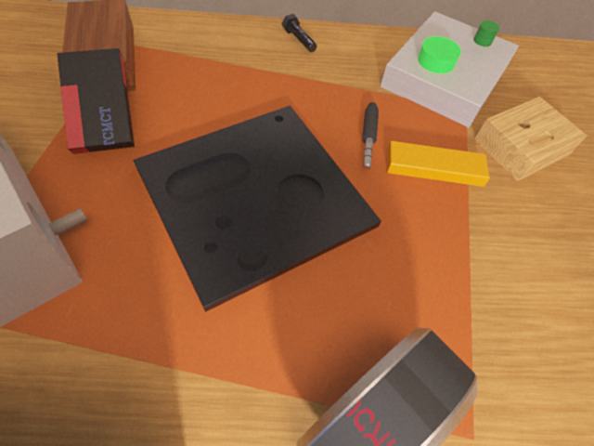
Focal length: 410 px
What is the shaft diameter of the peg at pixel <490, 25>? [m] 0.02
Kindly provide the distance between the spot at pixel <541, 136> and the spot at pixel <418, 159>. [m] 0.10
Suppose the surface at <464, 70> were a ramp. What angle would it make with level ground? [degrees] 0
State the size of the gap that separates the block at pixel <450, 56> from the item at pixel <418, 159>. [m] 0.04
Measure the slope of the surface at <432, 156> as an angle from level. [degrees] 0
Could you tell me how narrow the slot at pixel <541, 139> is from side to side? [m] 0.01
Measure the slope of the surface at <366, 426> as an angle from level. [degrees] 26
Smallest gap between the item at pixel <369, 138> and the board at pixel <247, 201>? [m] 0.02
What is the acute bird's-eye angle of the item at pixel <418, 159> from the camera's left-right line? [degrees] 7
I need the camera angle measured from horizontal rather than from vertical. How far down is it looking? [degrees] 57
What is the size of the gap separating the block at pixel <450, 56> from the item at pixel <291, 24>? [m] 0.07
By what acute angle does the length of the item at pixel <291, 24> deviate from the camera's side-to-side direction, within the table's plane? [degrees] 60
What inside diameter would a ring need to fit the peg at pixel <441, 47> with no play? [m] 0.03
